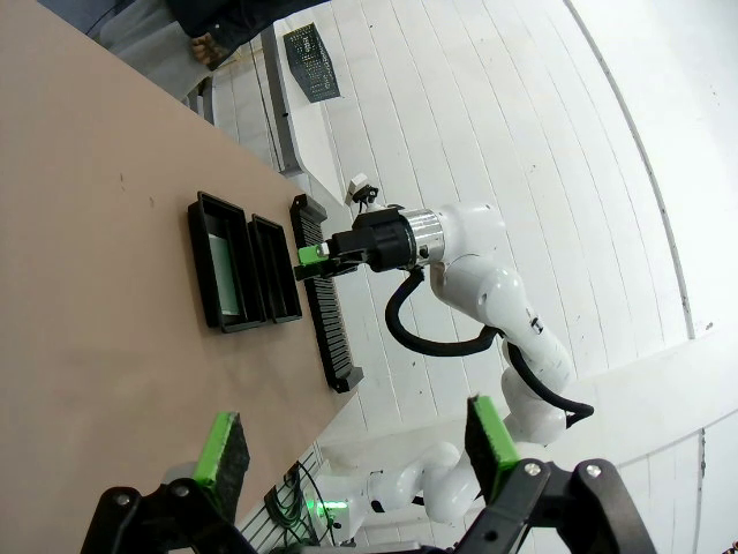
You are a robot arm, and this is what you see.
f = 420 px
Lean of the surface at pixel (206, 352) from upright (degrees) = 90°
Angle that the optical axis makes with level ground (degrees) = 9°
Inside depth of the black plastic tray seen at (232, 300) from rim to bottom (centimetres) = 2.6 centimeters
